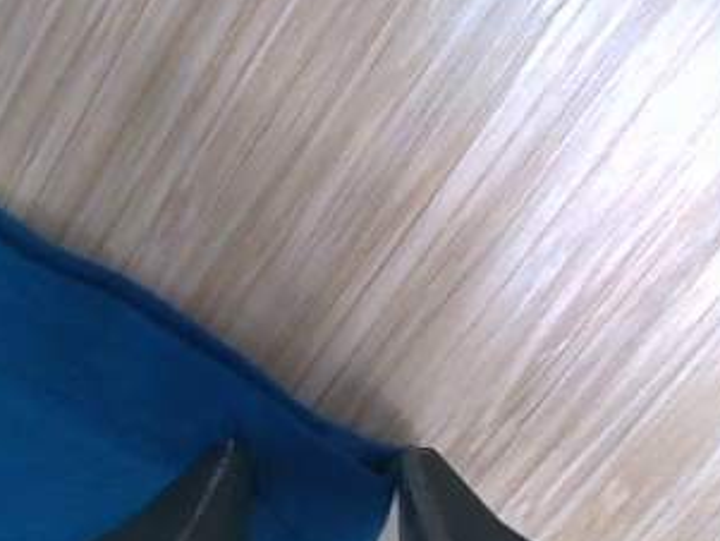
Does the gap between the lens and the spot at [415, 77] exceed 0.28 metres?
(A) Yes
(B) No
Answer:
B
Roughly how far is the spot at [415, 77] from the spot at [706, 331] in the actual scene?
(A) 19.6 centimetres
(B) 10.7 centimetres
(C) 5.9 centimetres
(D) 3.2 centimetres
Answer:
C
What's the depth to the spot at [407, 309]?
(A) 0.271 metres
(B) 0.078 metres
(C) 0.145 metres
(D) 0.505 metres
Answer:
C
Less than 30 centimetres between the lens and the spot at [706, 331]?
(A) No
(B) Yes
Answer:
B
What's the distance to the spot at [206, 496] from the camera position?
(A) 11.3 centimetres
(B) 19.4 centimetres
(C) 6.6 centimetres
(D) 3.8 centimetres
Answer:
A
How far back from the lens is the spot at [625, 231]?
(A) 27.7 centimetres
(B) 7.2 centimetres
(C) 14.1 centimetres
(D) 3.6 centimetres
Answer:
C
